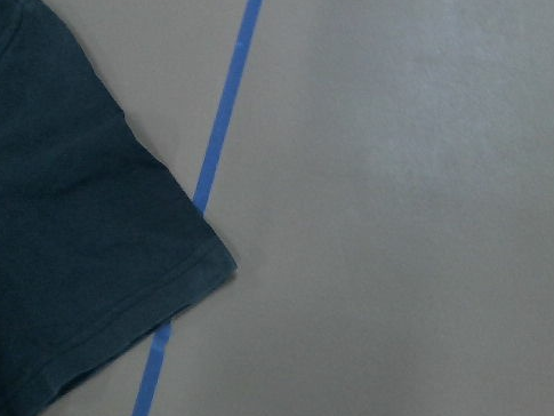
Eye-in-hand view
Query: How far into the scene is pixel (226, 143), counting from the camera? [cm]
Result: 33.9cm
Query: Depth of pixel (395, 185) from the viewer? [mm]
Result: 317mm
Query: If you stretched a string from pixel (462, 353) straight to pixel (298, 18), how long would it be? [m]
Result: 0.231m
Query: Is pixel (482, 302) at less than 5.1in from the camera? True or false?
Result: false
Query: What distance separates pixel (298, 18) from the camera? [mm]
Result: 351mm
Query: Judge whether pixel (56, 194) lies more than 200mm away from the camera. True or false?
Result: true
